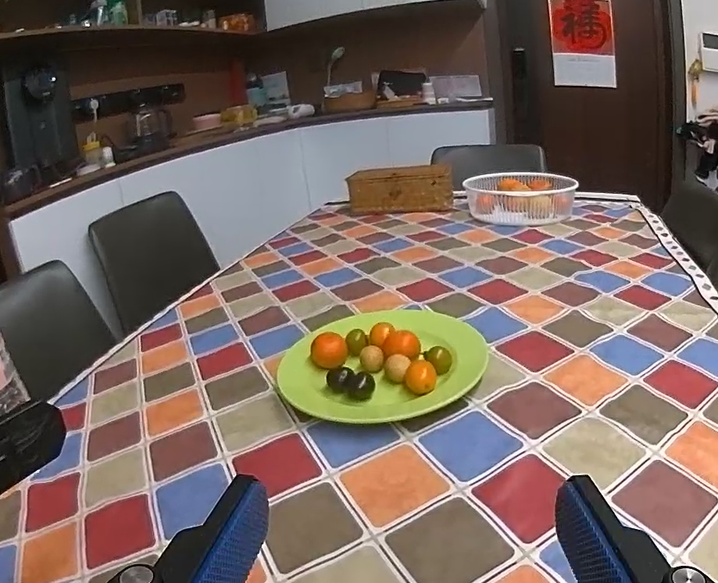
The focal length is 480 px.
Q: So how far is the spot at (x=483, y=110) from the spot at (x=530, y=292)? I need it in feet. Round it.
A: Just about 5 feet.
Q: Camera distance of the spot at (x=277, y=118)? I need it in feet. Round it.
A: 7 feet from the camera.
Q: Could you estimate how far the spot at (x=223, y=68) is from the camera? I need it in feet. Round it.
A: The spot at (x=223, y=68) sits about 8 feet away.
Q: What's the z-distance of the spot at (x=531, y=296) from the camera? I need it in feet. Round it.
A: 2 feet or so.
Q: the camera and the spot at (x=612, y=233) less than 6 feet apart? Answer yes or no.
A: Yes
Q: From the camera's point of view, is the spot at (x=530, y=292) or the spot at (x=83, y=62) farther away?
A: I'd go with the spot at (x=83, y=62).
